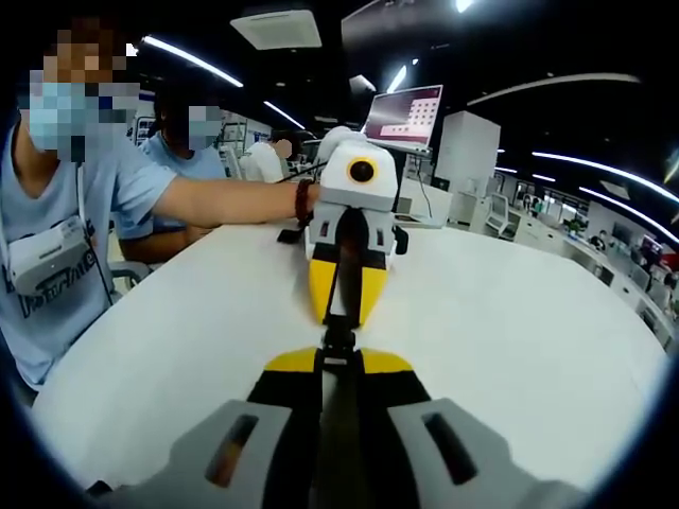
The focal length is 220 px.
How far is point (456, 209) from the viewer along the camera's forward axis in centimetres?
422.0

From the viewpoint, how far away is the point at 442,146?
14.713ft

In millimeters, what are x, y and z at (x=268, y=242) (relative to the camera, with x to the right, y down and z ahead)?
(-93, -15, 289)

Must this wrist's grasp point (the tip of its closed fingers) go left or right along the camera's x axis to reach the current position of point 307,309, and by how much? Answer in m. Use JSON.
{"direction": "left", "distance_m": 0.037}

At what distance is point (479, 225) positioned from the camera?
3.23 meters

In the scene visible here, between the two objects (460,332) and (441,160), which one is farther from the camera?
(441,160)

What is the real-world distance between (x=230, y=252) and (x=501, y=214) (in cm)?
360.6

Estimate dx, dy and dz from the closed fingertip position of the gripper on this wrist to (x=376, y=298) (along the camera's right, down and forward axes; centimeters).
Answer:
(1.8, -2.0, 4.3)

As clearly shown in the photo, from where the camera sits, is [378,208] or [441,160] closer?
[378,208]

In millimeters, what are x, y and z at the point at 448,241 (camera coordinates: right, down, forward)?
(216, -24, 406)

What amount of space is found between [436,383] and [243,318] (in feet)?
0.46

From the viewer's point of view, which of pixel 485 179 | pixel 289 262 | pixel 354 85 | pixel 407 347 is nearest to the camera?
pixel 407 347

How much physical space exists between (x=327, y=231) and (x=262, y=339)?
112mm

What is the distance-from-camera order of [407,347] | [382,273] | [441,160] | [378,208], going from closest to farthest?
1. [407,347]
2. [382,273]
3. [378,208]
4. [441,160]

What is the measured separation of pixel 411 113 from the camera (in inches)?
23.89

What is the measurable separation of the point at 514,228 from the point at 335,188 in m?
3.49

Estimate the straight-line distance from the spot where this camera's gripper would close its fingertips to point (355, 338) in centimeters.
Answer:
1.8

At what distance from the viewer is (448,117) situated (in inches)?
162.92

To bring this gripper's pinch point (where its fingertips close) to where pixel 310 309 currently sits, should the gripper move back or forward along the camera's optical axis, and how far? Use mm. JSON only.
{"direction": "forward", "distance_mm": 47}

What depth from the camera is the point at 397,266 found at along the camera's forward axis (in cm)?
26.9

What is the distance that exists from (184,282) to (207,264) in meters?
0.04

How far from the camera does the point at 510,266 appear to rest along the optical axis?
0.33 metres

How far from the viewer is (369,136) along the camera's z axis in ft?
2.55

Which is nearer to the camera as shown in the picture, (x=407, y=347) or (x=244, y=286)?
(x=407, y=347)

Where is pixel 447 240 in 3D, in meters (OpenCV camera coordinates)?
(0.219, -0.027, 0.417)

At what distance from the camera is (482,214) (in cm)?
316.6

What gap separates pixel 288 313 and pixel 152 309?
4.63 inches
